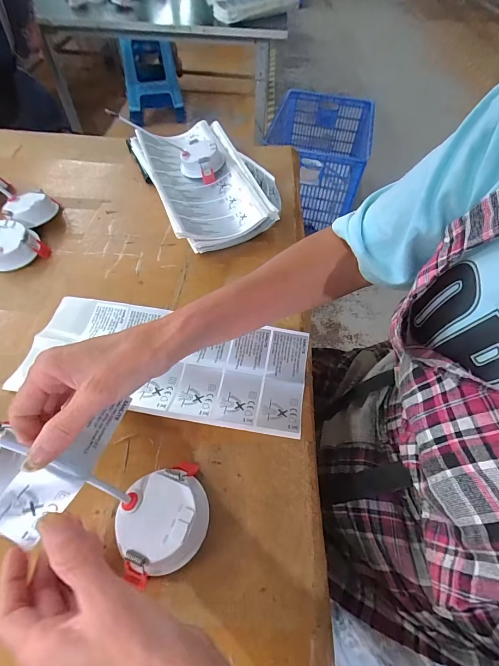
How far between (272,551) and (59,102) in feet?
8.825

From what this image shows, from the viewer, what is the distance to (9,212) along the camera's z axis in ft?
1.473

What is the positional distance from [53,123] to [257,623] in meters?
1.593

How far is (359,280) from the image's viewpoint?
0.350 metres

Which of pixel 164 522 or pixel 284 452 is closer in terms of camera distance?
pixel 164 522

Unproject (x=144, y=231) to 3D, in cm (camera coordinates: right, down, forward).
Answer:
(-15.7, -15.1, 48.8)

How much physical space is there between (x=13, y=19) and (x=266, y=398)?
1.375 metres

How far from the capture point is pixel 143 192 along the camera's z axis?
1.809ft

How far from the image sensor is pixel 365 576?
0.312 m

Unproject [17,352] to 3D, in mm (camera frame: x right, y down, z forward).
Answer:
(-251, 21, 354)

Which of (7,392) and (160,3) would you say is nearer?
(7,392)

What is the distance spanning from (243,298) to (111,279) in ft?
0.753

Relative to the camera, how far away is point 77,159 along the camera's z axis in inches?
23.16

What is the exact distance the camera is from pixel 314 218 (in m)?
1.738

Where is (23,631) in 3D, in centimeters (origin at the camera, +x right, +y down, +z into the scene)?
(-12.1, 15.9, 17.4)

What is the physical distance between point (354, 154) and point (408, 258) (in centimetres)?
214.5

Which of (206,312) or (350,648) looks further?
(350,648)

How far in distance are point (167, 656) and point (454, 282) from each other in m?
0.269

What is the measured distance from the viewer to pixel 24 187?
0.550 metres

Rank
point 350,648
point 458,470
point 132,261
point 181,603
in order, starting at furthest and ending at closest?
point 132,261, point 350,648, point 181,603, point 458,470

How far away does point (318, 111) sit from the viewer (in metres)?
1.964

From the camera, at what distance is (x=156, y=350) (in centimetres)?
23.5

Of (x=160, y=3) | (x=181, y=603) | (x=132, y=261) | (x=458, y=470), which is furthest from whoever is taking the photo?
(x=160, y=3)
